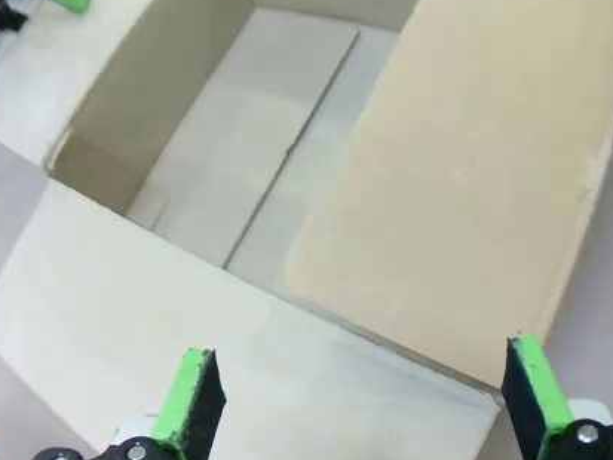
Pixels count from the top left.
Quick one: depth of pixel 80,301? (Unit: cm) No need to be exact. about 32 cm
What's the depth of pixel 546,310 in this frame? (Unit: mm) about 225 mm
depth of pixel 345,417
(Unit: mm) about 245 mm
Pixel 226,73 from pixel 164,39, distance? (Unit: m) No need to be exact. about 0.08 m
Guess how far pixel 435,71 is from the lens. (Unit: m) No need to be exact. about 0.26 m
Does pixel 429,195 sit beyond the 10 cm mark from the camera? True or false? true
